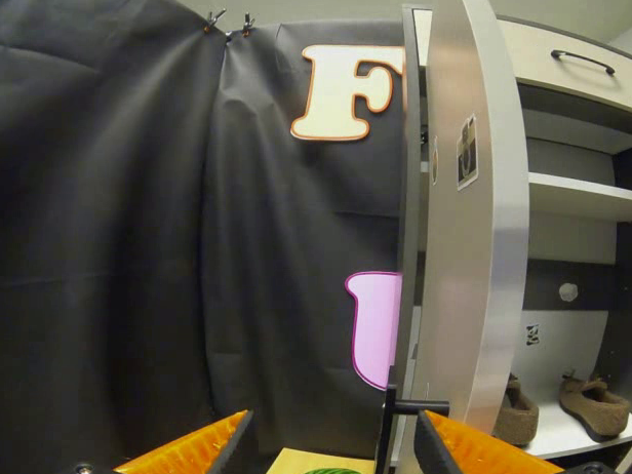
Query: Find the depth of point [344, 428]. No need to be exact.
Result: 67 centimetres
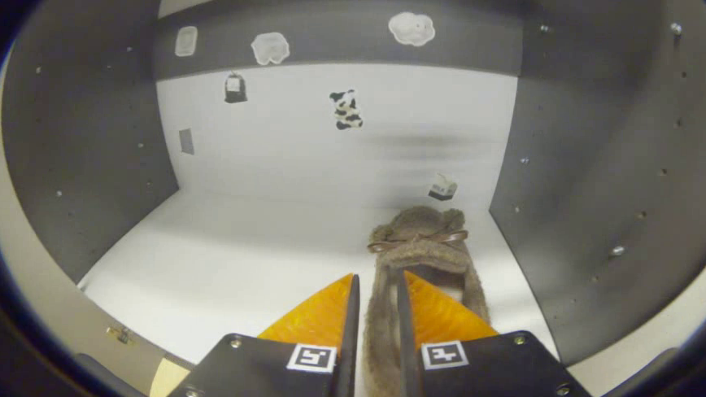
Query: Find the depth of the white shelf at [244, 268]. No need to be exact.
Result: 25 centimetres
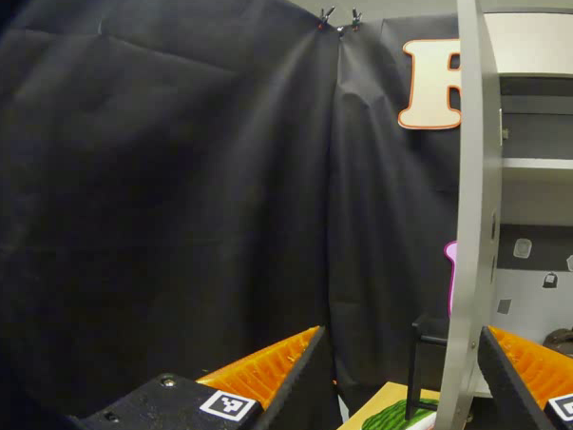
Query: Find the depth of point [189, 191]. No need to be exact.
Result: 55 centimetres
